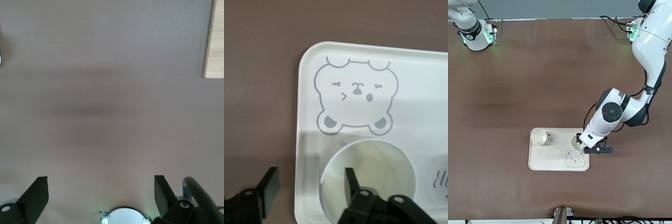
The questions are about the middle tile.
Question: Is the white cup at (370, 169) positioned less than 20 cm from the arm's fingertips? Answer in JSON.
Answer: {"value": true}

